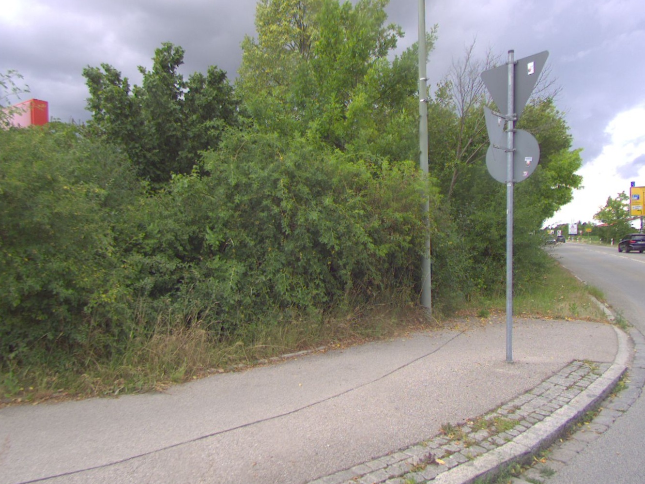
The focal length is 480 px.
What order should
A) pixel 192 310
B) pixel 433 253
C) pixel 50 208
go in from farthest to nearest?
pixel 433 253 > pixel 192 310 > pixel 50 208

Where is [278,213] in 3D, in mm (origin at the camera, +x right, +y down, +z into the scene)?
(-574, -352, 6203)

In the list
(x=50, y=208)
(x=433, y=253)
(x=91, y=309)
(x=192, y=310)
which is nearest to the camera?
(x=50, y=208)

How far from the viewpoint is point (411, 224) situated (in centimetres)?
744

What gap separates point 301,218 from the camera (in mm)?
5894

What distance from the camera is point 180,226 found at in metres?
6.02

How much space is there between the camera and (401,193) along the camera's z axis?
7.79 metres

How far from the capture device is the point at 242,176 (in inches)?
253

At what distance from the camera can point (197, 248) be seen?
6.33 meters

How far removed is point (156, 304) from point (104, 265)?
0.68 metres

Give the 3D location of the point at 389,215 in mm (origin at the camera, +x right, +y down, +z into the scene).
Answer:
(962, -364, 7084)

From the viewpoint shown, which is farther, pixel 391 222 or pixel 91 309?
pixel 391 222

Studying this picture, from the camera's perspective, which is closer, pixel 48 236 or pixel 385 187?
pixel 48 236

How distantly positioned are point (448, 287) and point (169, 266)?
5.08 metres

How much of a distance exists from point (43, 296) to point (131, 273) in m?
0.85

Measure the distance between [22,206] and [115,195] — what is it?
1.96 metres

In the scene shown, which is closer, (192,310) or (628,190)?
(192,310)

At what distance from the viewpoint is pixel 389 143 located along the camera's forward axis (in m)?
8.46

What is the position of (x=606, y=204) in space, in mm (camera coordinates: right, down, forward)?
(45135, -5797, 79875)

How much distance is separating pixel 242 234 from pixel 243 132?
4.73 ft

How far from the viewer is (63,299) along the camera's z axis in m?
4.68

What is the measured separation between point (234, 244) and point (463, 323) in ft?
13.3

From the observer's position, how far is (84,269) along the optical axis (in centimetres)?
492
